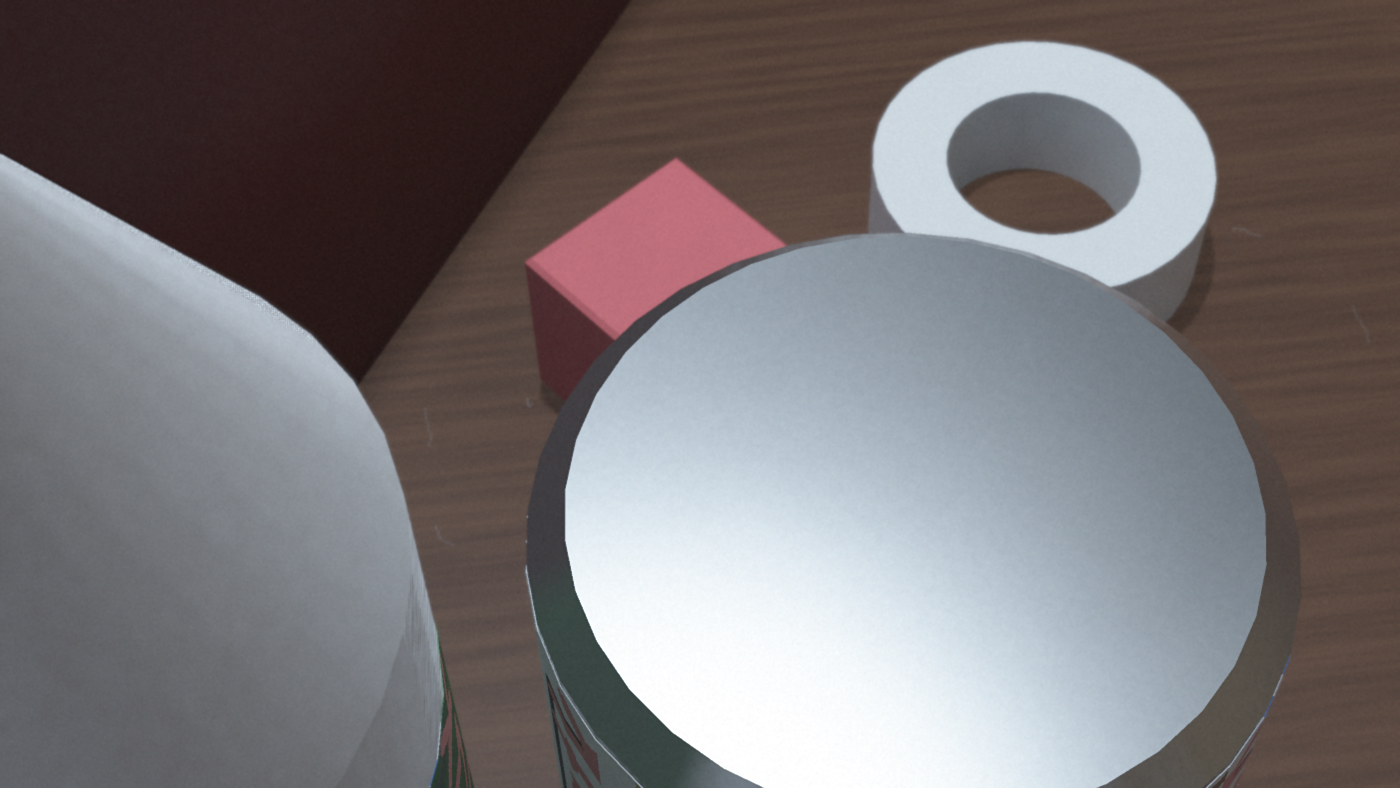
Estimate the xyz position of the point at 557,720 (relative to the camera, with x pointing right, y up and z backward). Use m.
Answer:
(-0.014, -0.032, -0.206)

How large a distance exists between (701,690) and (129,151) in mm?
117

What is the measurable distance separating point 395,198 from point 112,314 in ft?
0.669

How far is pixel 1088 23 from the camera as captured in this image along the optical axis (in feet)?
1.292

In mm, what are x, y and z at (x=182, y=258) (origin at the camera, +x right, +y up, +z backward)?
(-38, 10, -156)

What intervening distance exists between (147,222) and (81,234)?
0.139 meters

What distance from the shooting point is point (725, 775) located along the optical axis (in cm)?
18.3

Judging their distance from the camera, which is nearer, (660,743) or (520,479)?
(660,743)

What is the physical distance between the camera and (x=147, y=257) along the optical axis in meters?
0.144

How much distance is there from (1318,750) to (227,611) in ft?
0.684

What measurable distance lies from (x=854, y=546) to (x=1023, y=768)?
2.7cm

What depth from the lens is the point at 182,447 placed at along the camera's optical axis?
5.33 inches

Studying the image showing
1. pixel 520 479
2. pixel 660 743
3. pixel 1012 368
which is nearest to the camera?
pixel 660 743

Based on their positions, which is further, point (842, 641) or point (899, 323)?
point (899, 323)

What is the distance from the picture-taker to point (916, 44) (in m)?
0.391

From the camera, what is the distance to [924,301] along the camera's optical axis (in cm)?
21.3

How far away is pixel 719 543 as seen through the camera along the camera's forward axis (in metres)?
0.197

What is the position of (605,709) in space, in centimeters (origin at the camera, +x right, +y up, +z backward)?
(-0.8, -2.8, -18.9)

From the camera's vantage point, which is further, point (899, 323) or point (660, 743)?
point (899, 323)

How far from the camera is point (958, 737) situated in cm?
18.4

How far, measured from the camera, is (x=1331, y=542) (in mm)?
325

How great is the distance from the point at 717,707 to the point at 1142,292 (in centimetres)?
17.1

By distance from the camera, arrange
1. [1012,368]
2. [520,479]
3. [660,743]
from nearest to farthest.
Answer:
1. [660,743]
2. [1012,368]
3. [520,479]
